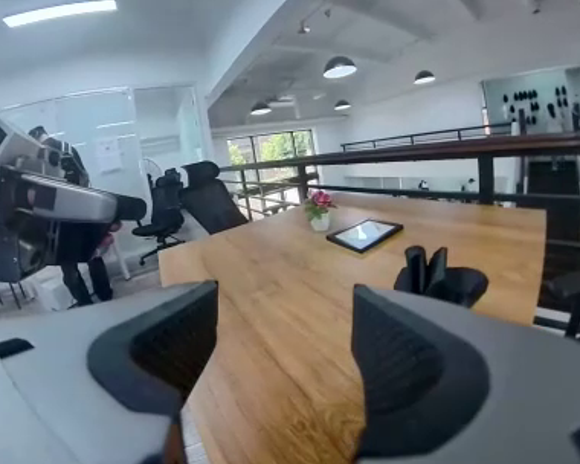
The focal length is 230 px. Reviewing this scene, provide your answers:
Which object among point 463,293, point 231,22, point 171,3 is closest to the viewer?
point 463,293

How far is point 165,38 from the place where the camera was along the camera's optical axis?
232.0 centimetres

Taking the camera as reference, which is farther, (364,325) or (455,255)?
(455,255)

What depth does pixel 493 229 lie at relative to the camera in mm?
554

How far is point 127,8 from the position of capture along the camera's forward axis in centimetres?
173.8

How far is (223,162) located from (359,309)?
19.490 feet

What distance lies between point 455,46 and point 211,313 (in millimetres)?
6412

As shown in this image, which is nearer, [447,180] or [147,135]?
[147,135]

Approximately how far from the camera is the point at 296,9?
120.3 centimetres

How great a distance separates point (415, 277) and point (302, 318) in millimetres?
222

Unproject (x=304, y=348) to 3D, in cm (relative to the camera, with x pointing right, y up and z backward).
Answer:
(2.3, -19.1, -37.4)

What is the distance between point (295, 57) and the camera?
4.15 meters

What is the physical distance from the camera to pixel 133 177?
2.77m

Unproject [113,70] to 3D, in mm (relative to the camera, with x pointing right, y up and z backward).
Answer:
(-2423, 2028, -2132)

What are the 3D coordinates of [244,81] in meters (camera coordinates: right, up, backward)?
(-1.141, 3.702, -4.875)

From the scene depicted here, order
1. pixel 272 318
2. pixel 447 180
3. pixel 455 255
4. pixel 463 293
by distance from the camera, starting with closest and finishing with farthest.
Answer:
pixel 463 293 < pixel 272 318 < pixel 455 255 < pixel 447 180

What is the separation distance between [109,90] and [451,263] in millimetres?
3771

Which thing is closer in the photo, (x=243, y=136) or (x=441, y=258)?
(x=441, y=258)

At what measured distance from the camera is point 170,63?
8.202ft

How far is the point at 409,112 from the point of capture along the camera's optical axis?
200.62 inches

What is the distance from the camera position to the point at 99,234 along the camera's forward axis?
198 millimetres

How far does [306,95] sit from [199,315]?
6805 millimetres

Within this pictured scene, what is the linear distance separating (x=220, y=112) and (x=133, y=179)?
3101 millimetres
